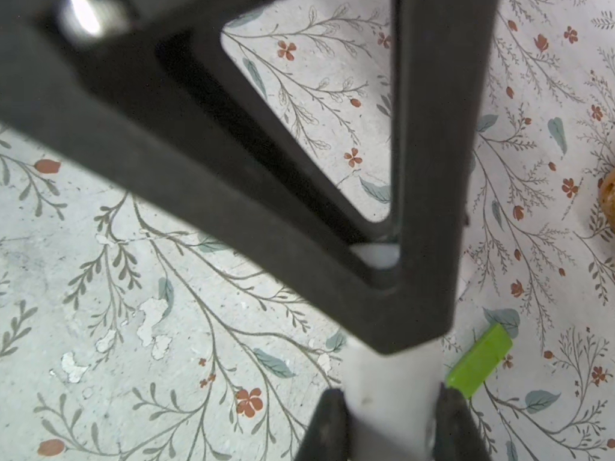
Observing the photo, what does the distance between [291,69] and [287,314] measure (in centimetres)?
15.2

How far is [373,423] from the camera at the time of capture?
9.2 cm

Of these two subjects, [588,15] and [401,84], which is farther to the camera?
[588,15]

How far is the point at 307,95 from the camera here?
27.8 cm

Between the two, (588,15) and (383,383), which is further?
(588,15)

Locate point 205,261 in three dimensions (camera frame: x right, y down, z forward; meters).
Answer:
(-0.056, 0.016, 0.258)

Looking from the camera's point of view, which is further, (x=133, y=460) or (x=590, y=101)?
(x=590, y=101)

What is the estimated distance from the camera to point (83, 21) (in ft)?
0.148

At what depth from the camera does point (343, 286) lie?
65 millimetres

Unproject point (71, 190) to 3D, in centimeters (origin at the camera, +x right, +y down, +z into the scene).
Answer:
(-12.5, -2.2, 25.1)

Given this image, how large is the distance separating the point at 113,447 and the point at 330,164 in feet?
0.608

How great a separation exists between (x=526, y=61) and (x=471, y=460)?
0.342 m

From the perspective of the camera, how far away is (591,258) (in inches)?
11.98

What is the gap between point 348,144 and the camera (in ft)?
0.917

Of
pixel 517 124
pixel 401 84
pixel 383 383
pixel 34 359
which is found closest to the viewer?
pixel 401 84

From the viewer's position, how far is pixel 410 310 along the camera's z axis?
0.067 meters

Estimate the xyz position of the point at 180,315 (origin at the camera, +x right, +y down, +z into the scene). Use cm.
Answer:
(-6.8, 4.3, 25.3)

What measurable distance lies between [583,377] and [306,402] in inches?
8.54

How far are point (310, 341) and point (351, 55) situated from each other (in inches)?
7.34

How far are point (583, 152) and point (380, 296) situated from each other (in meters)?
0.348

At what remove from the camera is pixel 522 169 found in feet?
0.990

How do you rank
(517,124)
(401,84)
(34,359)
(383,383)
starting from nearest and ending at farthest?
(401,84) < (383,383) < (34,359) < (517,124)

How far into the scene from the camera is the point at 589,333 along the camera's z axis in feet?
0.973
